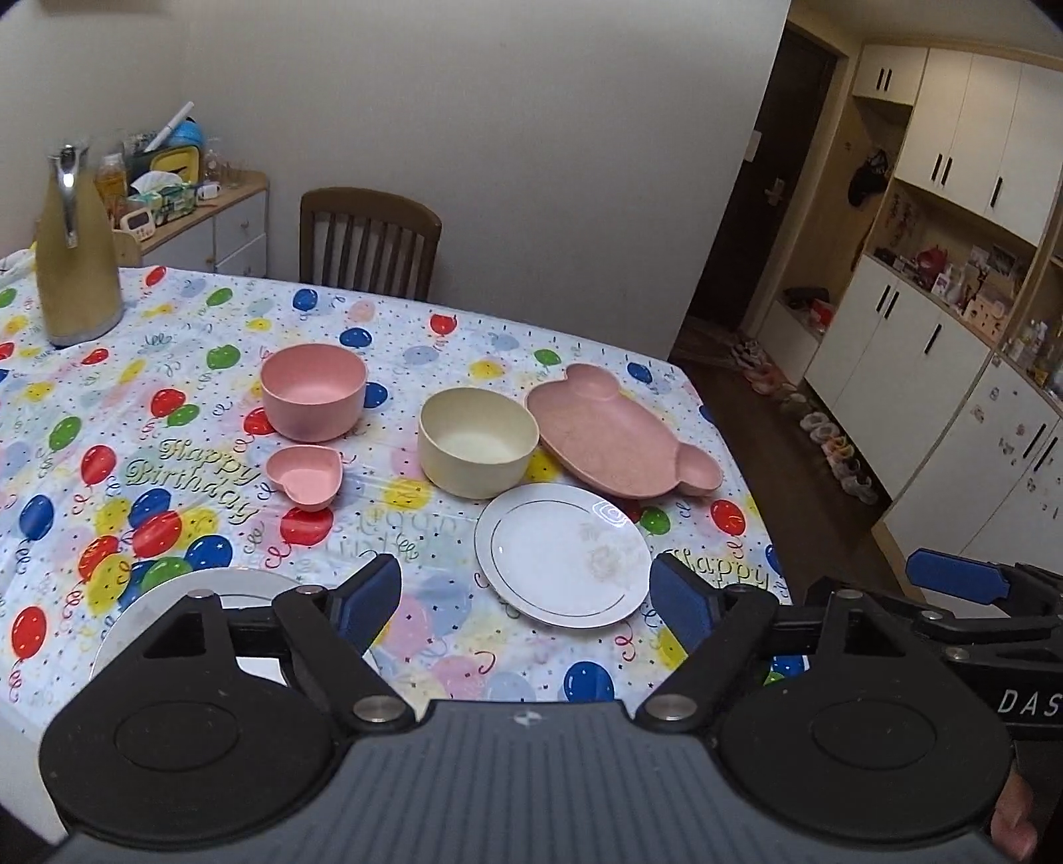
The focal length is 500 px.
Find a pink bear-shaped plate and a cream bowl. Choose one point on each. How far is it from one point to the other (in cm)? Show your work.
Pink bear-shaped plate: at (603, 436), depth ~ 57.3 cm
Cream bowl: at (478, 439), depth ~ 50.9 cm
Offset across the image ~ 13.9 cm
Depth offset = 57.3 - 50.9 = 6.4 cm
Total distance = sqrt(offset across the image**2 + depth offset**2) = sqrt(13.9**2 + 6.4**2) = 15.3 cm
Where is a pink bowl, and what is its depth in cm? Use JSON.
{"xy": [311, 385], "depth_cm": 49.8}
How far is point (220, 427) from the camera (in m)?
0.436
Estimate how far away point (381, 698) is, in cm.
6.2
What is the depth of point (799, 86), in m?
2.080
